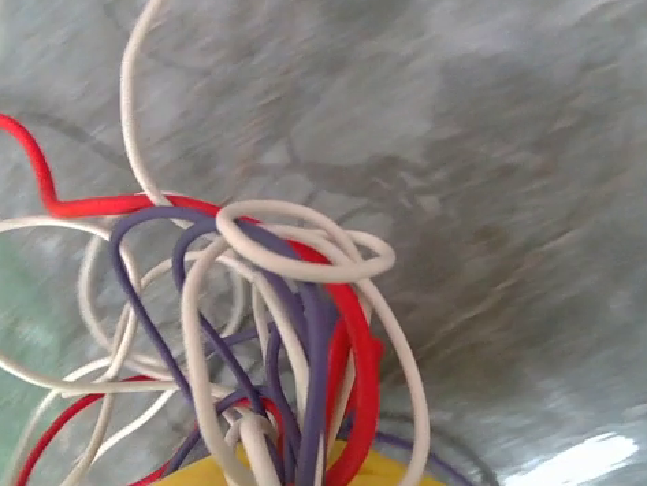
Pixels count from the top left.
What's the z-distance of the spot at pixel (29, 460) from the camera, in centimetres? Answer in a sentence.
From the lens, the spot at pixel (29, 460) is about 14.5 cm away.
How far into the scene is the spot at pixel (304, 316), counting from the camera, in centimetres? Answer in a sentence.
The z-distance from the camera to the spot at pixel (304, 316) is 7.4 cm.
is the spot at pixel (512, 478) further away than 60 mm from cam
yes
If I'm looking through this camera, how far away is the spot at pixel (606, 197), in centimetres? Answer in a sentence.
The camera sees the spot at pixel (606, 197) at a depth of 8.6 cm.
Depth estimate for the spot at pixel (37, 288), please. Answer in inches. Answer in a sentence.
The depth of the spot at pixel (37, 288) is 5.2 in.
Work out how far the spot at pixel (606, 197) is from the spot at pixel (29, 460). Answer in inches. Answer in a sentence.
The spot at pixel (606, 197) and the spot at pixel (29, 460) sit about 6.2 in from each other.
